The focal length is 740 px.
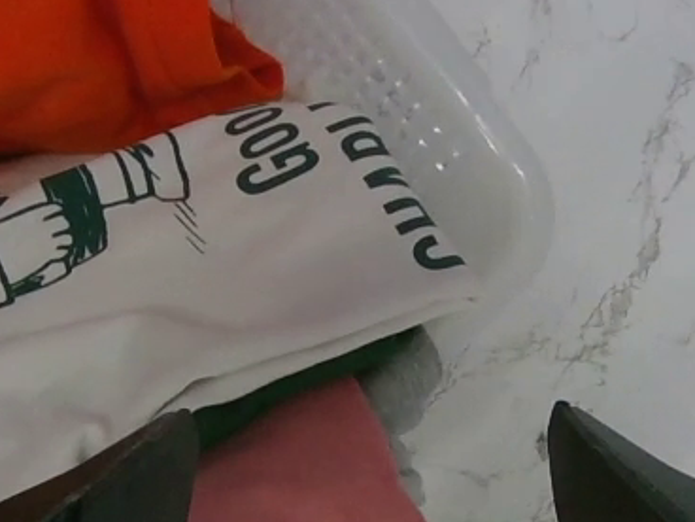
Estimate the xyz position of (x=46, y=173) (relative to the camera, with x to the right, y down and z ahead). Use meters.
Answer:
(-0.112, -0.032, 0.283)

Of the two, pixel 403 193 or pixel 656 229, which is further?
pixel 656 229

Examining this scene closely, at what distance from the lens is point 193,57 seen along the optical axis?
0.28 m

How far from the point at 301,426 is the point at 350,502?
0.03m

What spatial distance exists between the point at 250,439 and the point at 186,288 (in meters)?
0.06

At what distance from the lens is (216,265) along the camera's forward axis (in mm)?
252

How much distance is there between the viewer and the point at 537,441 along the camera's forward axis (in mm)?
368

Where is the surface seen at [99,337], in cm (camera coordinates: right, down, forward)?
(-7.9, 2.5, 23.8)

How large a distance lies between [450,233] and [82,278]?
0.418 feet

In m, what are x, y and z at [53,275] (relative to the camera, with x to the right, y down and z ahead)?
(-0.099, 0.005, 0.253)

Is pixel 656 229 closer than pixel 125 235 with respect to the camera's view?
No

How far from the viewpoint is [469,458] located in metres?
0.36

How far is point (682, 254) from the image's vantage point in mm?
387

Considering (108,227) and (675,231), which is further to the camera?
(675,231)

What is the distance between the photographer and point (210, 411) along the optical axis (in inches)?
8.84

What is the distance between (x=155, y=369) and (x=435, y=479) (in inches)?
7.17

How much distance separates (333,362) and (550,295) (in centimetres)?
17.7

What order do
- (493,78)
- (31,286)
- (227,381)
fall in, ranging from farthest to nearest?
(493,78) → (31,286) → (227,381)

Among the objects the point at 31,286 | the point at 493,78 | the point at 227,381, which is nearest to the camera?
the point at 227,381

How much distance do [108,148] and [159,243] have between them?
2.82 inches

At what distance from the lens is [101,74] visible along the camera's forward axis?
0.27m

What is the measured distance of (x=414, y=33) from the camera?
264mm

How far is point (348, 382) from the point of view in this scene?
23.7 cm
